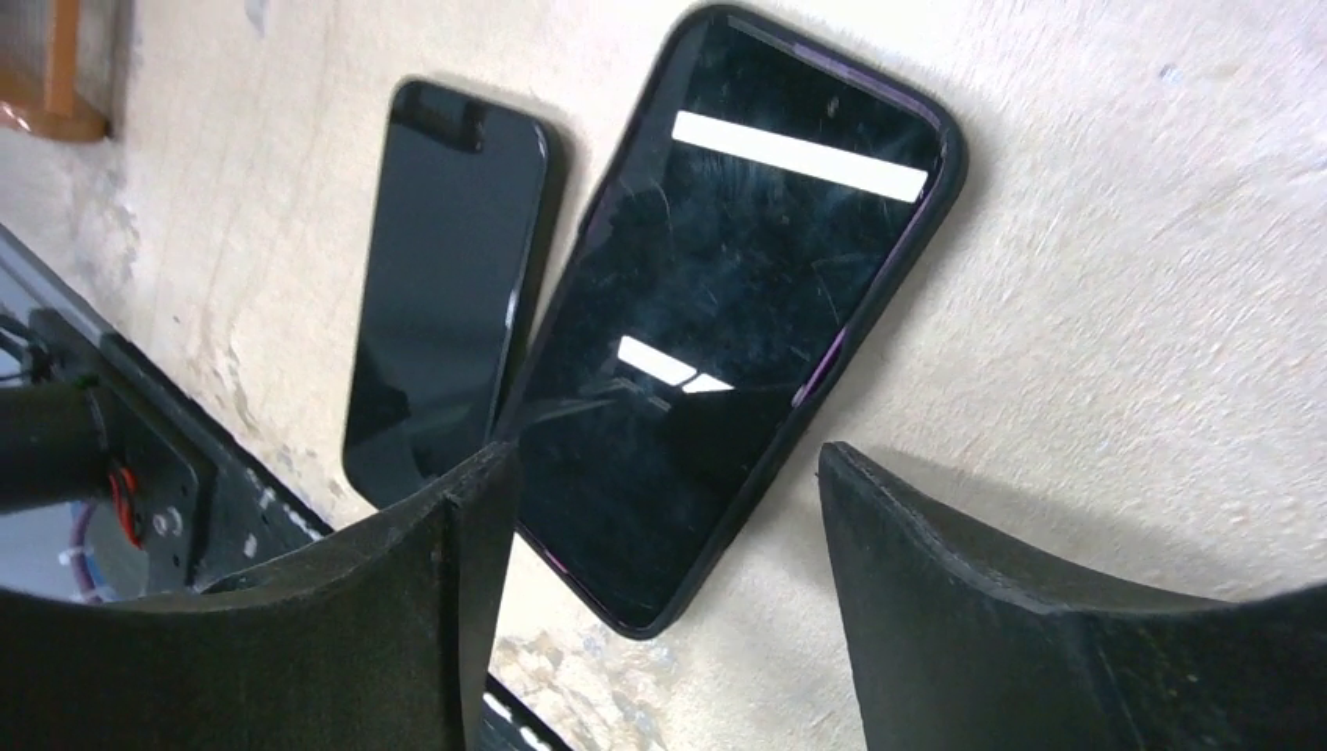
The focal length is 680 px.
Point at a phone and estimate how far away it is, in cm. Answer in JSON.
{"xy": [781, 183], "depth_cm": 14.7}
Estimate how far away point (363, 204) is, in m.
0.239
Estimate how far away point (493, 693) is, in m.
0.234
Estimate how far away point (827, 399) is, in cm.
15.9
